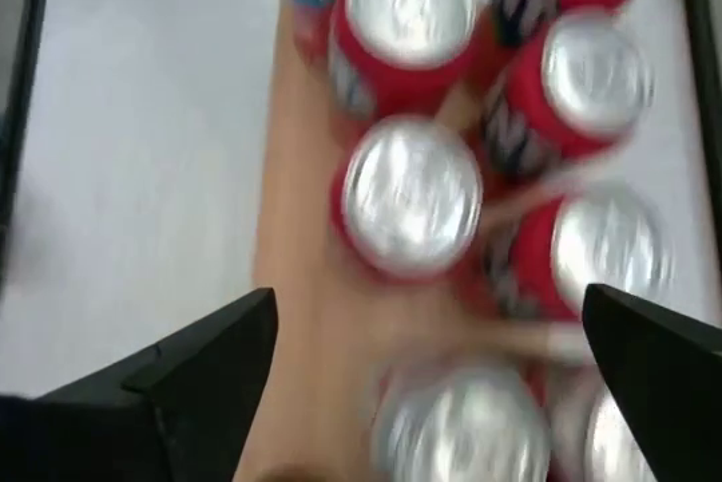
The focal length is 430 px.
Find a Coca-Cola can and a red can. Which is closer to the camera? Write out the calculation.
Coca-Cola can: pixel (567, 101), depth: about 18.2 cm
Red can: pixel (502, 22), depth: about 20.4 cm
Comparison: 18.2 < 20.4
Answer: Coca-Cola can
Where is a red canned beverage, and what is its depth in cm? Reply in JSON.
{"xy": [400, 55], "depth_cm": 18.0}
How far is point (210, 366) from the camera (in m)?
0.077
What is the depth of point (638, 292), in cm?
16.4
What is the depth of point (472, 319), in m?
0.275
